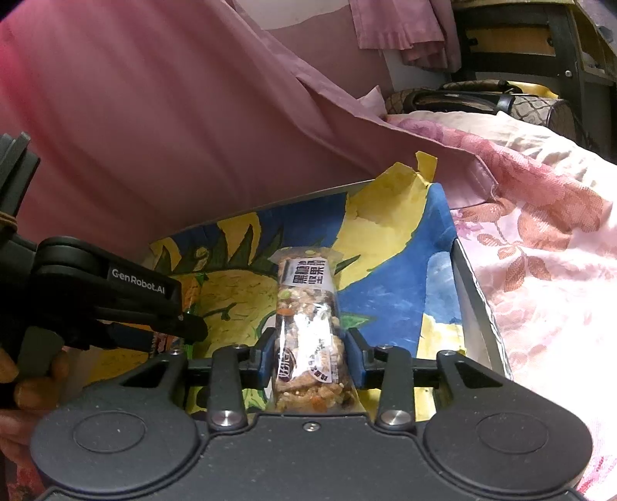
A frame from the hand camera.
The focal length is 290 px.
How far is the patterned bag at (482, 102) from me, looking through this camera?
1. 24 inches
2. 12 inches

2

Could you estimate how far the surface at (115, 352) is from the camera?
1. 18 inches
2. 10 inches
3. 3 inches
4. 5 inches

2

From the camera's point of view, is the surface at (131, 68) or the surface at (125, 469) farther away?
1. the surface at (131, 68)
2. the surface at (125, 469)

1

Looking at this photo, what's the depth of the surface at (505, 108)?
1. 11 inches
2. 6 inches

1

